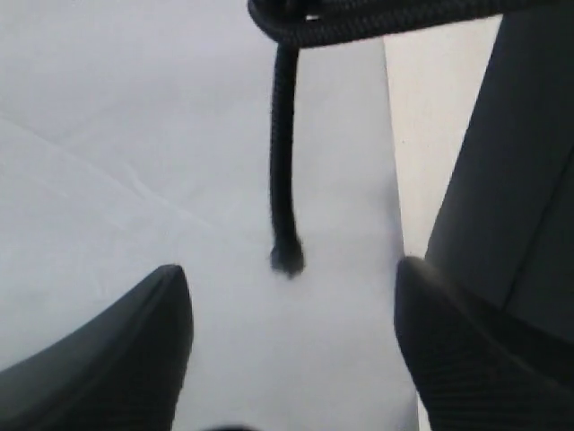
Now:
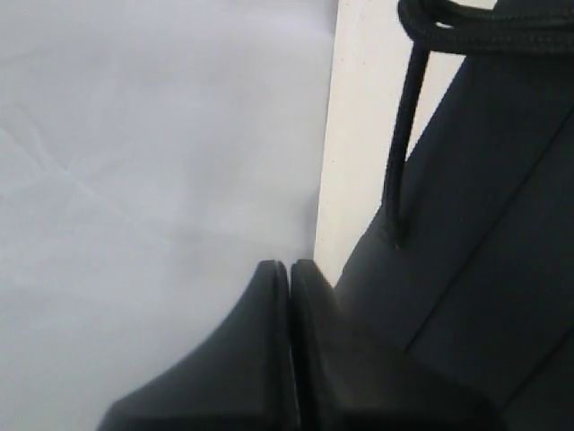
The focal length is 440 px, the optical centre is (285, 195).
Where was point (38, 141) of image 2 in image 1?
[135, 177]
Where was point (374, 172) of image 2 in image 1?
[447, 145]
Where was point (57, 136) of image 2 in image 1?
[150, 169]
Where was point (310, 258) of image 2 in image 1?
[399, 242]
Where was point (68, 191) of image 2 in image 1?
[167, 216]
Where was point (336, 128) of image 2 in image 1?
[401, 110]
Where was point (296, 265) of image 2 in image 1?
on the gripper
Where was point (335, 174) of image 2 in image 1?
[409, 155]
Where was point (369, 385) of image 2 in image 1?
on the gripper
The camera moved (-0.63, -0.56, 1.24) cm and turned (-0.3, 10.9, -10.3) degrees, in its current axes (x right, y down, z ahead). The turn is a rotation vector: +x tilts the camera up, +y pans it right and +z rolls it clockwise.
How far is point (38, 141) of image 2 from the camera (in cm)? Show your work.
Match in image 1: (135, 177)
Lens distortion: small
Corrected for the turn = (135, 177) rotated by (0.3, -10.9, 10.3) degrees = (41, 136)
Parallax in y = 136 − 141 = -5 px, too small to triangulate
Depth by eye ≈ 32.6 cm
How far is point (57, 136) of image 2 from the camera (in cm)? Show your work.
Match in image 1: (150, 169)
Lens distortion: small
Corrected for the turn = (150, 169) rotated by (0.3, -10.9, 10.3) degrees = (60, 131)
Parallax in y = 131 − 136 = -5 px, too small to triangulate
Depth by eye ≈ 33.2 cm
